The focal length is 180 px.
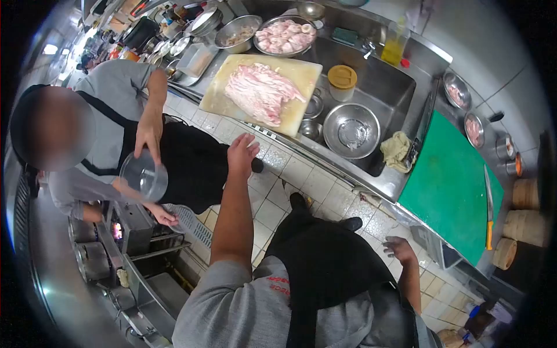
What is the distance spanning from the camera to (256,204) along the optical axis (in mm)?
1469

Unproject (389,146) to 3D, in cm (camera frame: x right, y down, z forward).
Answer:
(35.9, -9.0, 49.2)

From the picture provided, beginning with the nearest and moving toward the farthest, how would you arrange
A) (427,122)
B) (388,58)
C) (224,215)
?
(224,215) < (427,122) < (388,58)

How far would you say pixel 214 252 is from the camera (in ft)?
1.136

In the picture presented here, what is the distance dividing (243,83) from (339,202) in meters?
1.075

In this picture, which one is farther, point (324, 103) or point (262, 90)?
point (324, 103)

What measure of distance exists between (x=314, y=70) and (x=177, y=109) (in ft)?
6.119

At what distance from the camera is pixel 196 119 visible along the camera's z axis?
1.725 metres

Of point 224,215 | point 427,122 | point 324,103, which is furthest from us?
point 324,103

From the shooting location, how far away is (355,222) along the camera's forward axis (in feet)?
4.101

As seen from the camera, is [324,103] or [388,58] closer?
[388,58]

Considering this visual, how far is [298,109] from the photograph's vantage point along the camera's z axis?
571 mm

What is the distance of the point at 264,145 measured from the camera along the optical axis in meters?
1.486

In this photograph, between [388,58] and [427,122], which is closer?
[427,122]

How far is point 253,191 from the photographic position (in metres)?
1.498

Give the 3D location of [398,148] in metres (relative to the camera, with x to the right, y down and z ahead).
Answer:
(0.375, -0.083, 0.466)

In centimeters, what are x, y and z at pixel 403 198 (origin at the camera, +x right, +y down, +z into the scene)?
(39.1, 7.4, 45.8)

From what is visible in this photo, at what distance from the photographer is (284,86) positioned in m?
0.576

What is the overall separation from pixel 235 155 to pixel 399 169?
512mm

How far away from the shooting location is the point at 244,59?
651 millimetres

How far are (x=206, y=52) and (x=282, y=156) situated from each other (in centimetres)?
98.1

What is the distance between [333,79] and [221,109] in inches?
20.68

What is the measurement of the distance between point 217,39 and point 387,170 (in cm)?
93.8
